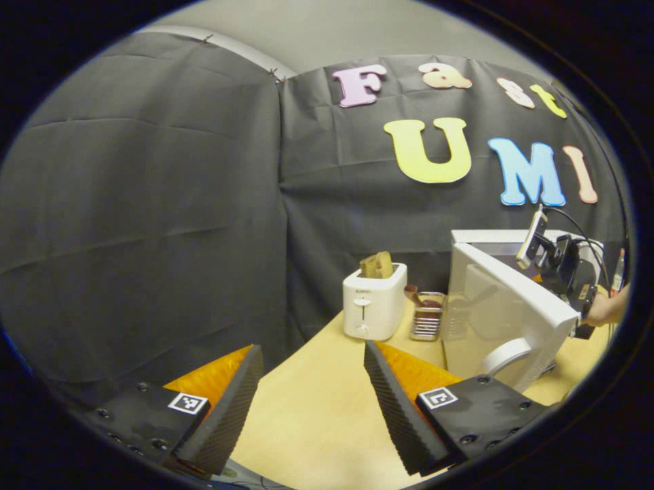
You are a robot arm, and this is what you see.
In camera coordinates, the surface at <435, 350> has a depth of 422 mm.
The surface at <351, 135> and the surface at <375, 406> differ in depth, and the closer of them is the surface at <375, 406>.
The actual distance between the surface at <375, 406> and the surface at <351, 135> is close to 1037 mm.
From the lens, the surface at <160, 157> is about 468 mm away.
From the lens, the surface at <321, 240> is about 928 mm away.
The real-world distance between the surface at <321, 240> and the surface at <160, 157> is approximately 724 mm.
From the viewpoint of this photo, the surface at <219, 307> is 639 mm away.
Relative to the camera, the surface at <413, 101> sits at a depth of 738 mm.
